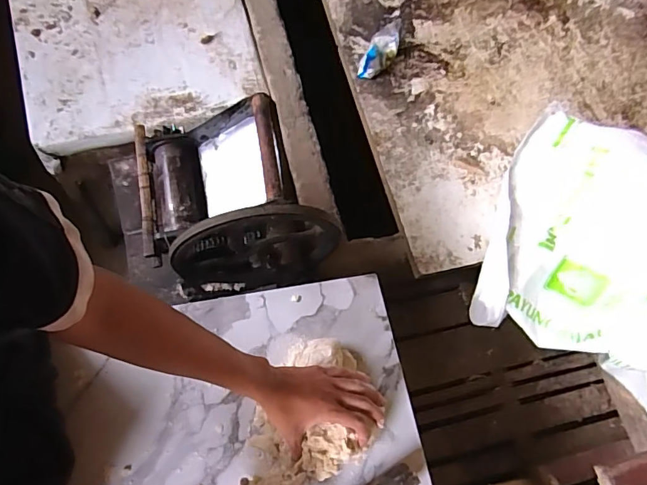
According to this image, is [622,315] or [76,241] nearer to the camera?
[76,241]

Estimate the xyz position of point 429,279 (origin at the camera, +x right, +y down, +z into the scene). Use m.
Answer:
(0.239, 0.097, 1.128)

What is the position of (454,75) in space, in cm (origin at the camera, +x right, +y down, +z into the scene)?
(28.1, -36.2, 116.5)

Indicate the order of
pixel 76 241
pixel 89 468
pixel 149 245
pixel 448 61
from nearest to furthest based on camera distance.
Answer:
pixel 76 241 < pixel 89 468 < pixel 149 245 < pixel 448 61

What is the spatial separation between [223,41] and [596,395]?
1171 millimetres

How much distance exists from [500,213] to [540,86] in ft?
1.133

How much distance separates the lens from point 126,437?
1.830ft

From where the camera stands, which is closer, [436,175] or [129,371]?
[129,371]

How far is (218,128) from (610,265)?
727 mm

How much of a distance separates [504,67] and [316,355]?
0.896 meters

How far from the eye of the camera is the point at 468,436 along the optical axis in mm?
1017

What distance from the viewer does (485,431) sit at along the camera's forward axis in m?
1.030

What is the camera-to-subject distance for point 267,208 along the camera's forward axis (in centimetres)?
58.5

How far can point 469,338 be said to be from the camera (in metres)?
1.098

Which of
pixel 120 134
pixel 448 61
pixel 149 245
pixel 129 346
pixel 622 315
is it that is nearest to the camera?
pixel 129 346

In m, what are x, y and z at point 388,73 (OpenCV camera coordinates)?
(0.131, -0.362, 1.125)

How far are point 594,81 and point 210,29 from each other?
0.887 metres

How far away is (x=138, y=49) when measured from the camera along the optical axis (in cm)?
107.9

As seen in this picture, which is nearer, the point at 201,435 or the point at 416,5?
the point at 201,435

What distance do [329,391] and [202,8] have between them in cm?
99.5

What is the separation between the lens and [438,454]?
3.257ft

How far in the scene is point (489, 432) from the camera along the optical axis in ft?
3.379

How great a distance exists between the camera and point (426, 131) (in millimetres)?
1089
